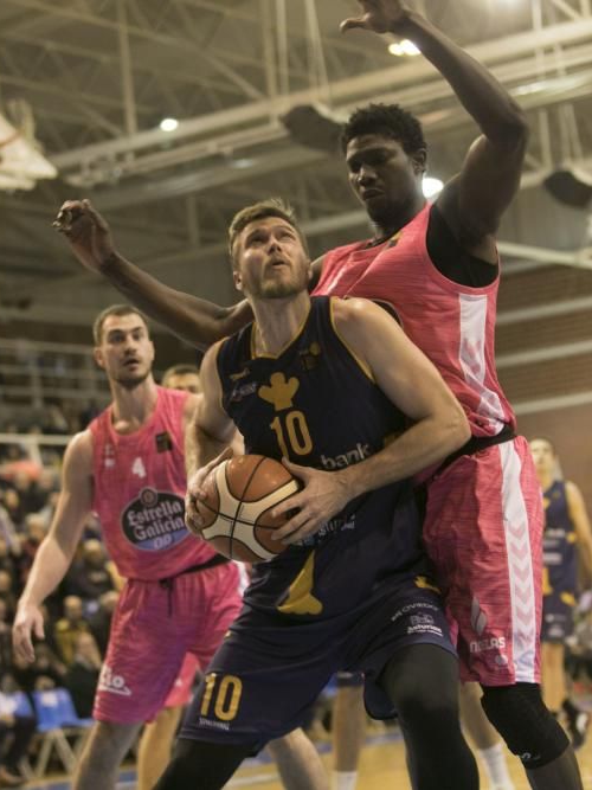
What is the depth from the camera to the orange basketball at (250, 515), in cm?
423.8
